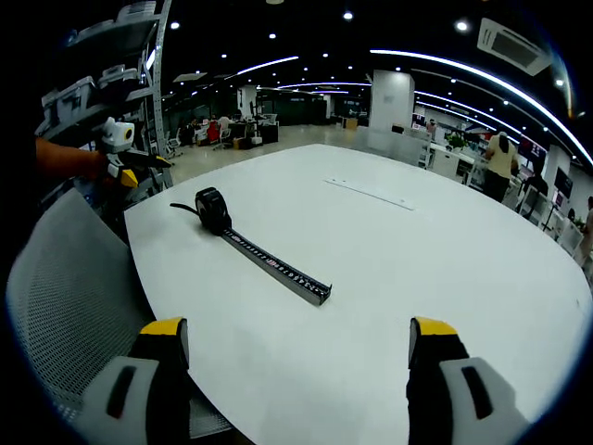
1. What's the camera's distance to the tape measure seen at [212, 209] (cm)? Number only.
35.4
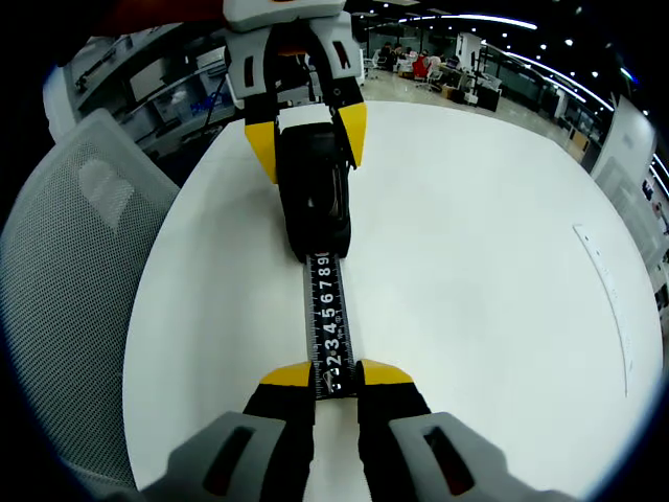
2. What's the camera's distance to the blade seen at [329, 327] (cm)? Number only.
12.4
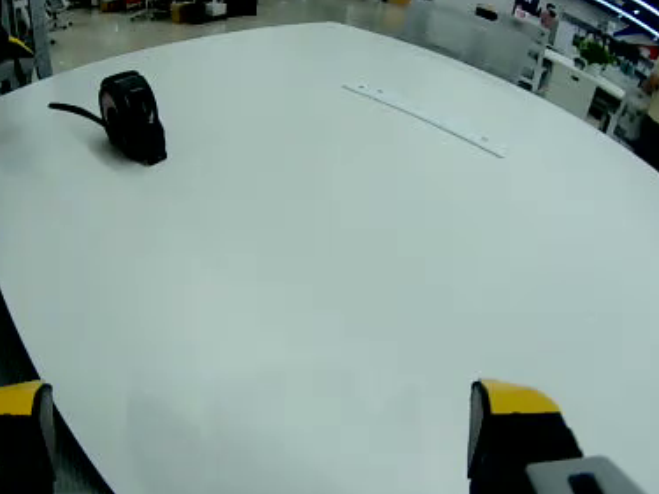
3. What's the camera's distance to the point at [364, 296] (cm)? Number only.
28.0
